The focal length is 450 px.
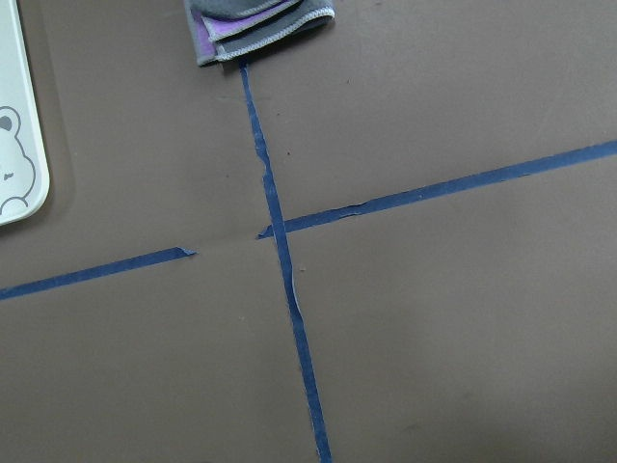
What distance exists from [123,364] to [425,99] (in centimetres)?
33.3

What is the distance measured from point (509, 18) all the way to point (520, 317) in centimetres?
22.5

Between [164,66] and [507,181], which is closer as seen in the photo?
[507,181]

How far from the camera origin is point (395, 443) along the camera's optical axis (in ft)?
1.11

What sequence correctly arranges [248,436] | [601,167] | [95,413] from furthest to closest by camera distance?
[95,413], [248,436], [601,167]

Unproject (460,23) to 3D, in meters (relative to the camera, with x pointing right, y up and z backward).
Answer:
(0.116, 0.159, -0.344)

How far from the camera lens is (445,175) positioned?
341 mm

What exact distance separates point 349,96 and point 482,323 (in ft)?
0.67

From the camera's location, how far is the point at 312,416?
0.35 meters

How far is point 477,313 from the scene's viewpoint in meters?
0.33

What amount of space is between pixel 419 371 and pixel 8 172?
0.40 metres

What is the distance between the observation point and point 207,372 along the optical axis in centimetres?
37.0

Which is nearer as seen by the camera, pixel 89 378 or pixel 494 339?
pixel 494 339

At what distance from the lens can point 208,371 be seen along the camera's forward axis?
14.56 inches

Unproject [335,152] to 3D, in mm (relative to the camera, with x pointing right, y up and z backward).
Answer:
(20, 62, -357)

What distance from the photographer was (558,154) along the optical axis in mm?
327

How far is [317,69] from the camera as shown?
0.36m

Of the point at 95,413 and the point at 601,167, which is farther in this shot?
the point at 95,413

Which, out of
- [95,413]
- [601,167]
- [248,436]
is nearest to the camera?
[601,167]

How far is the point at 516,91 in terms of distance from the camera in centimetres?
33.4

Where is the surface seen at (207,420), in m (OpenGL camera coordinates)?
(-0.084, -0.157, -0.368)

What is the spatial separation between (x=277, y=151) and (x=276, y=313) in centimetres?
13.2
